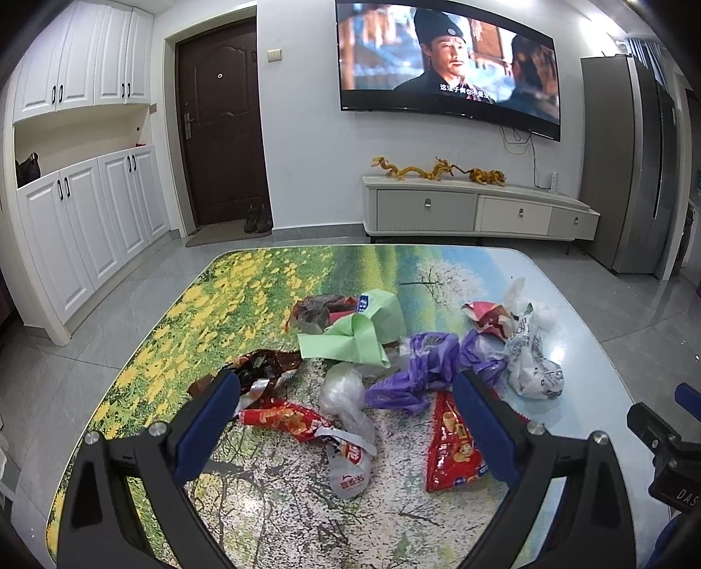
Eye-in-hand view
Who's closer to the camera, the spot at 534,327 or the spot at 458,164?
The spot at 534,327.
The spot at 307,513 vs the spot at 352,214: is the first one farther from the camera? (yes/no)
No.
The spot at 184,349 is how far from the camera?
0.3 meters.
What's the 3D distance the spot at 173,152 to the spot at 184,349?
2.4 meters.
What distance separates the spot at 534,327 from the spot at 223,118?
2.5 meters.
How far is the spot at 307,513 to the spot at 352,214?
1.7 meters.
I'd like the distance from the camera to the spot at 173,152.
1.8 meters.
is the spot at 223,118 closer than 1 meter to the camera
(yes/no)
No.
